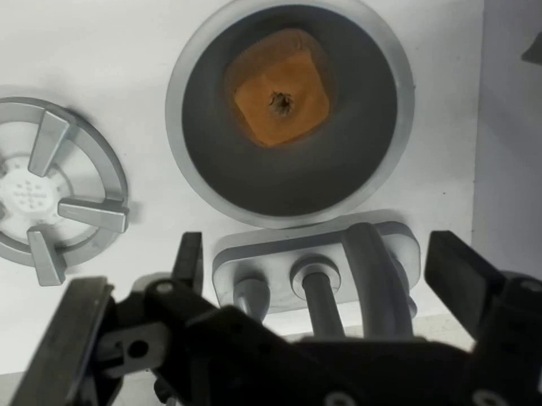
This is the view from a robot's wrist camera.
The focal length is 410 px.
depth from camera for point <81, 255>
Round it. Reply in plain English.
Along the camera's viewing axis, point <81, 255> is 0.31 m out.
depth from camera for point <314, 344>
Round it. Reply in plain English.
Along the camera's viewing axis, point <314, 344> is 0.09 m out.
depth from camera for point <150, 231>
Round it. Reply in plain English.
Along the camera's viewing axis, point <150, 231> is 0.31 m out.
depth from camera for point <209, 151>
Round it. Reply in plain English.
Along the camera's viewing axis, point <209, 151> is 0.27 m out.
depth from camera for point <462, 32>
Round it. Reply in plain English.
Along the camera's viewing axis, point <462, 32> is 0.25 m out.
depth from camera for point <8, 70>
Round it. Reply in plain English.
Along the camera's viewing axis, point <8, 70> is 0.26 m out.
